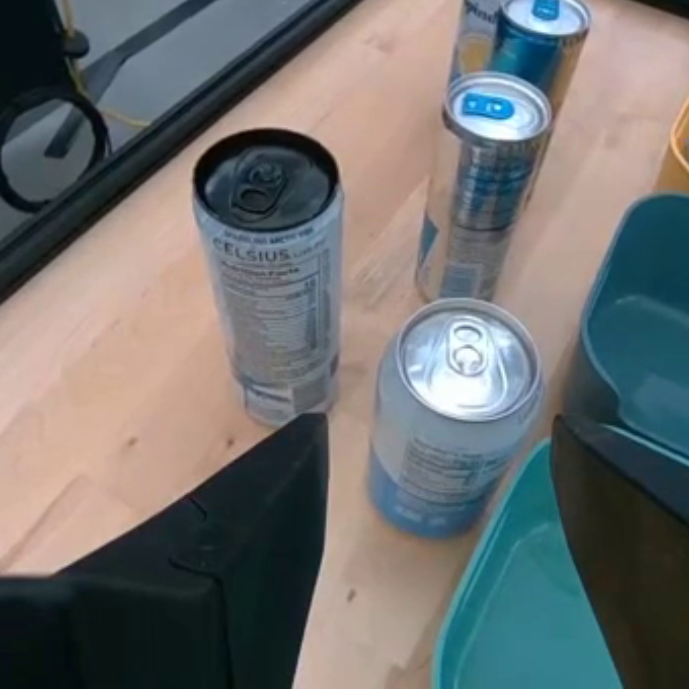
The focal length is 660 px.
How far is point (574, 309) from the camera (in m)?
0.419
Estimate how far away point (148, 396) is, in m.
0.362
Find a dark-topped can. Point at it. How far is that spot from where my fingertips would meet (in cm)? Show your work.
Where the fingertips would meet: at (451, 445), depth ≈ 11.0 cm
Dark-topped can: at (268, 264), depth ≈ 24.4 cm
Ahead = object depth - fingertip depth = 24.4 - 11.0 = 13.4 cm
Right of the fingertips ≈ -5.5 cm
Down from the fingertips ≈ -4.4 cm
Straight-line distance = sqrt(ahead^2 + right^2 + down^2) = sqrt(13.4^2 + (-5.5)^2 + (-4.4)^2) = 15.1 cm
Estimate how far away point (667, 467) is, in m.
0.084
